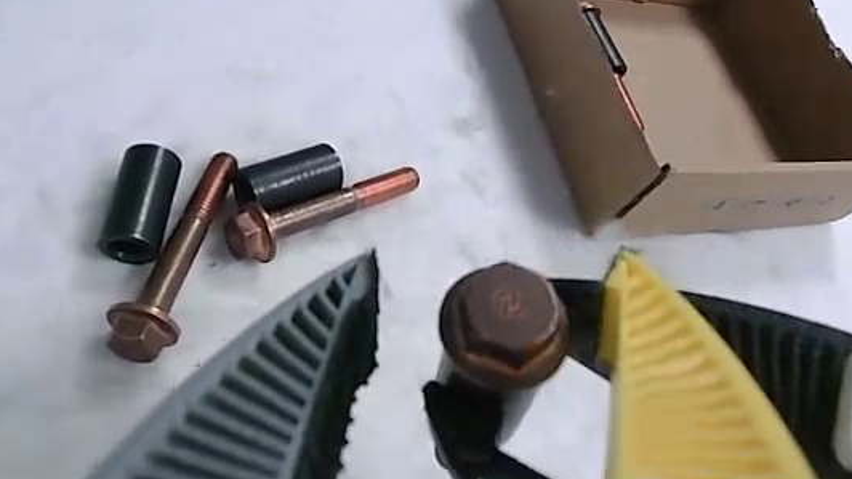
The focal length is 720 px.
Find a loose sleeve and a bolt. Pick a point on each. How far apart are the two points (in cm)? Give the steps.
Loose sleeve: pixel (140, 201), depth ≈ 21.6 cm
Bolt: pixel (176, 260), depth ≈ 21.4 cm
Offset across the image ≈ 2.1 cm
Depth offset = 21.6 − 21.4 = 0.2 cm
Distance = √(offset across the image² + depth offset²) = √(2.1² + 0.2²) = 2.1 cm
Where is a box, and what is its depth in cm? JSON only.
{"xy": [559, 84], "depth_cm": 30.5}
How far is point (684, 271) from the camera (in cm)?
29.6
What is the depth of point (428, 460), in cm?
21.7
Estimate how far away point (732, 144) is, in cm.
35.7
